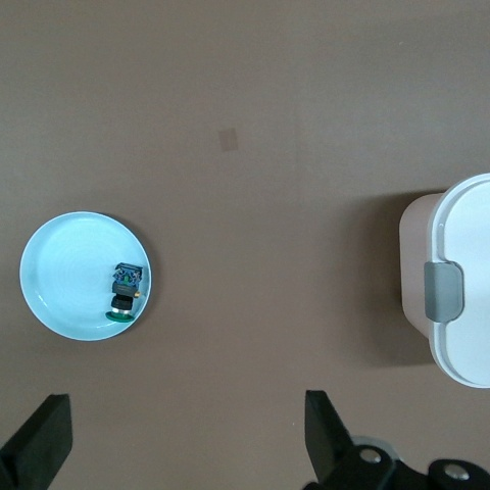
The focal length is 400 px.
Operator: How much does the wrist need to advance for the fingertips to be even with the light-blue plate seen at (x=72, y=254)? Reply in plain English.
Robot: Close to 403 millimetres.
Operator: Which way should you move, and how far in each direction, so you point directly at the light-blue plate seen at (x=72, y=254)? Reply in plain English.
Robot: It needs 194 millimetres to the left and 19 millimetres up.
